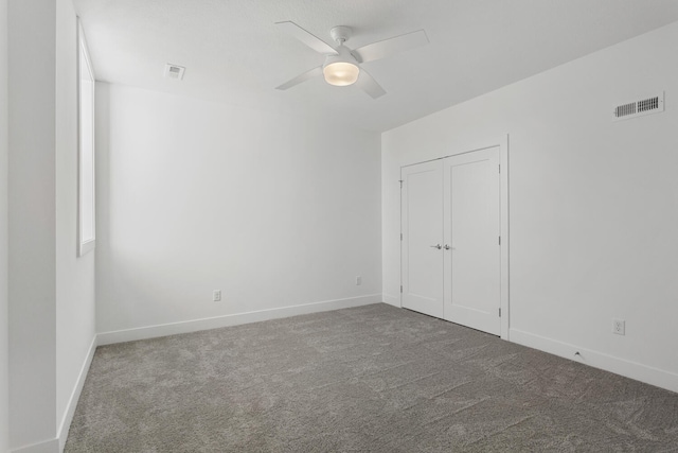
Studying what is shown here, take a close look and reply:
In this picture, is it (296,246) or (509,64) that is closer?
(509,64)

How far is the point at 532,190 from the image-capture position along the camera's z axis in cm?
345

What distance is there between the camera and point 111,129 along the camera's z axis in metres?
3.58

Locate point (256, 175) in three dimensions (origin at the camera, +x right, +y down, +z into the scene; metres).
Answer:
(-1.04, -0.65, 4.40)

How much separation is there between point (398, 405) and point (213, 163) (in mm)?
3242

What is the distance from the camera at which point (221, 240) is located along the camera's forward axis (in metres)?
4.17

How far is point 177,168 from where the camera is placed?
154 inches

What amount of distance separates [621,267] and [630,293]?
0.21 meters

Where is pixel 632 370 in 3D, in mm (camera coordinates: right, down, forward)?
(2302, 1128, 2715)

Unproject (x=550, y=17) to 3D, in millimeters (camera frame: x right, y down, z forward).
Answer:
(1487, -1469, 2439)

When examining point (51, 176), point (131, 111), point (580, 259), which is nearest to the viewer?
point (51, 176)

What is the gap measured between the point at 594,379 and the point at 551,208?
58.3 inches

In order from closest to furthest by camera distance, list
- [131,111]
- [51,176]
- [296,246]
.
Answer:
[51,176]
[131,111]
[296,246]

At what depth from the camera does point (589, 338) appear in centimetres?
301

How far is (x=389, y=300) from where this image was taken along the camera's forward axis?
5328 mm

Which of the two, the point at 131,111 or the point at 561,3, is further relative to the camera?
the point at 131,111

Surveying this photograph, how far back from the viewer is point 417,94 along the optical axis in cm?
387

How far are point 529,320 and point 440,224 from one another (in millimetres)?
1527

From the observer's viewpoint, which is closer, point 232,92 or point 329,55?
point 329,55

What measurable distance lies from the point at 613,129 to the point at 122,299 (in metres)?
4.86

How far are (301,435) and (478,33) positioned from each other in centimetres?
303

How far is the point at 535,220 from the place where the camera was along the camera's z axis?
342cm

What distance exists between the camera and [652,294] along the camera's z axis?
8.67ft
